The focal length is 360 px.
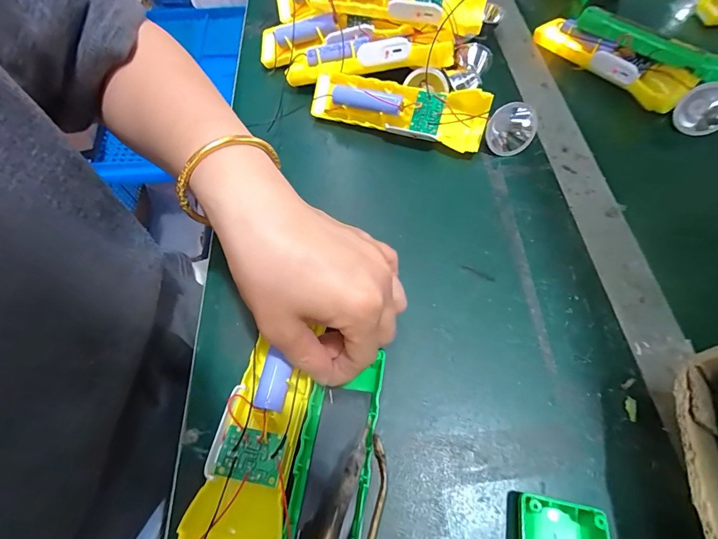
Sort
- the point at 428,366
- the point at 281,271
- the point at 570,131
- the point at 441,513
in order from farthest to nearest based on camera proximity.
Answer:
the point at 570,131, the point at 428,366, the point at 441,513, the point at 281,271

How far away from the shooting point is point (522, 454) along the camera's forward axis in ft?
0.729

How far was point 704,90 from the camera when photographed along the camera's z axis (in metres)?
0.337

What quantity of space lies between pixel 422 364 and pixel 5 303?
0.735 feet

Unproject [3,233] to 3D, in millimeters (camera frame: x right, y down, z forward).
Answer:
(-159, -16, 163)

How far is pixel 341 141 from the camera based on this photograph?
0.363m

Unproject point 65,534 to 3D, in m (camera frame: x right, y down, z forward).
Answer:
(-0.162, 0.146, 0.202)

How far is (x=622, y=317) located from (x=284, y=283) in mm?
242

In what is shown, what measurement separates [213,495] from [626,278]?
0.314 metres

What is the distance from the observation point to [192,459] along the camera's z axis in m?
0.226

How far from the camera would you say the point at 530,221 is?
0.303 meters

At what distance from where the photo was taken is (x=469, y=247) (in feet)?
0.961

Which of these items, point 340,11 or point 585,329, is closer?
point 585,329

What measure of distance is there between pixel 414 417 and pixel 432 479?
35 millimetres

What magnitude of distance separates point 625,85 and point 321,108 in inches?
12.16

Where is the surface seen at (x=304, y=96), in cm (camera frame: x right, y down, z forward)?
(-5.7, -17.9, 37.7)

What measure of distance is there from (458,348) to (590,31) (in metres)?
0.372

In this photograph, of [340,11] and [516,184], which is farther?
[340,11]

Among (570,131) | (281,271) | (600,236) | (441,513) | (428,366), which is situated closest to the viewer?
(281,271)

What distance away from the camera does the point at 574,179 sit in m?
0.323

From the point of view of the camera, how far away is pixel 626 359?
0.247m

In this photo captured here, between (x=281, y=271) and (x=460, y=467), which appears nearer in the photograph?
(x=281, y=271)

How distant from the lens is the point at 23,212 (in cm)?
17.8
